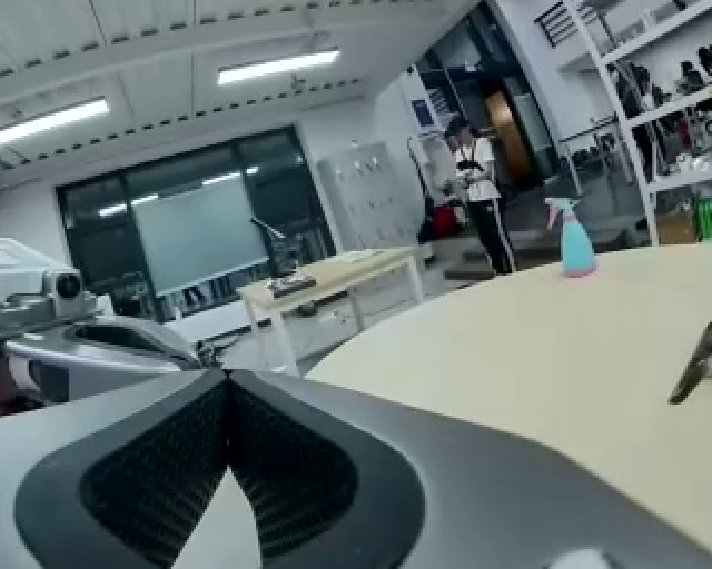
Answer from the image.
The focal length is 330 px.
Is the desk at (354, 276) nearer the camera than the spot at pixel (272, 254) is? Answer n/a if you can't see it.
yes
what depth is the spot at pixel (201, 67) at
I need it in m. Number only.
2.55
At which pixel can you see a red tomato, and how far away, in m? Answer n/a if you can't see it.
n/a
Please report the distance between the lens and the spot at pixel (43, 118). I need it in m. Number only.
1.62
